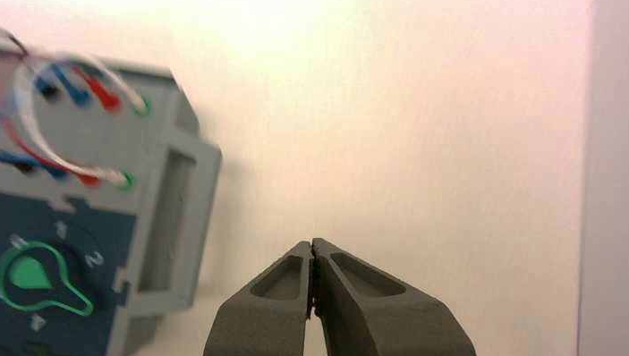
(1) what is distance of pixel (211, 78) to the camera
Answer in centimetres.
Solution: 38.2
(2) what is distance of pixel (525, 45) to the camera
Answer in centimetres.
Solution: 42.7
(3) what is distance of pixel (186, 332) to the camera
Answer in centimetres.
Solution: 32.6
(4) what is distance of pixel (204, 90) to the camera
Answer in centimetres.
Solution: 37.8
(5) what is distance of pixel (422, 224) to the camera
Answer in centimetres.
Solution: 36.9
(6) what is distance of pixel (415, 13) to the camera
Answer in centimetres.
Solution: 42.3
